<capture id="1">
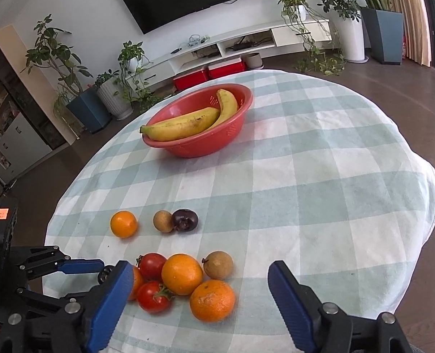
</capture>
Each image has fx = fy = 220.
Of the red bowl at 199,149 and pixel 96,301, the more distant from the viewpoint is the red bowl at 199,149.
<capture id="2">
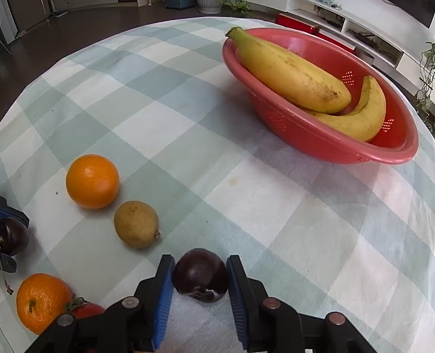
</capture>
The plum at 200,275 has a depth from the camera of 0.099m.
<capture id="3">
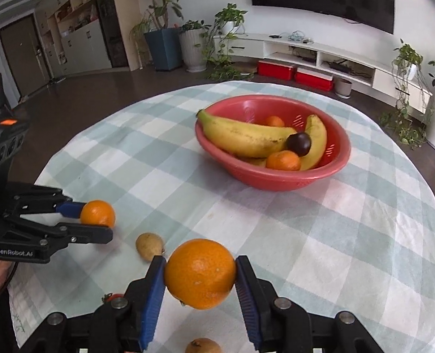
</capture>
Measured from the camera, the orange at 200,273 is 0.097m away.
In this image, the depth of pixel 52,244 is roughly 0.134m.
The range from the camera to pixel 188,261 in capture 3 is 0.100m.
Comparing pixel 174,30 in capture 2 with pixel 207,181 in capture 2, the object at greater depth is pixel 174,30 in capture 2.
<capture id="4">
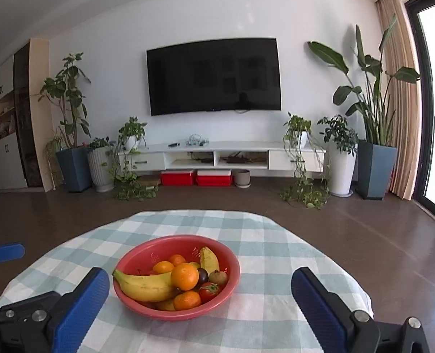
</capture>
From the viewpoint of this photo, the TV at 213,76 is 2.084m away.
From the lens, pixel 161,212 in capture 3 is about 0.239m away.
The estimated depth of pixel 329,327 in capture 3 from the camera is 0.060m.
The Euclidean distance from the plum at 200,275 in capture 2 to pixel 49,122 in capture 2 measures 0.224m.
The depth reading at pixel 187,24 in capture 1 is 1.873m.
